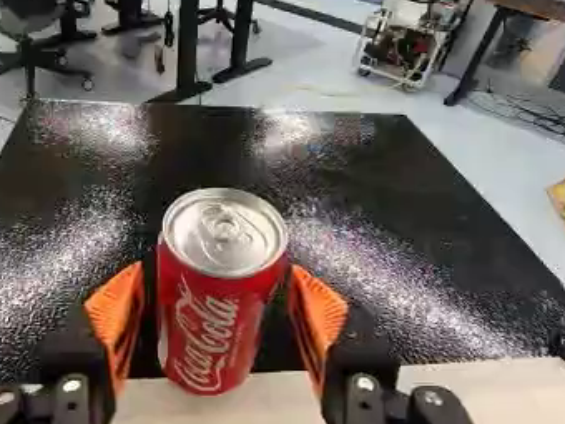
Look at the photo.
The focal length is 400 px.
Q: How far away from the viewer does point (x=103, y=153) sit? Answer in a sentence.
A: I'd estimate 14.3 inches.
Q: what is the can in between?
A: the can is between the two orange gripper fingers.
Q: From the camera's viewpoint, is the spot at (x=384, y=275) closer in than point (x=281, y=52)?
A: Yep
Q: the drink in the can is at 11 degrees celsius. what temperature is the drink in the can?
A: 11 degrees celsius
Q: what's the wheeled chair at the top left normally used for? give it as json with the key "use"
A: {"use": "sitting"}
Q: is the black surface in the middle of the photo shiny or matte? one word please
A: shiny
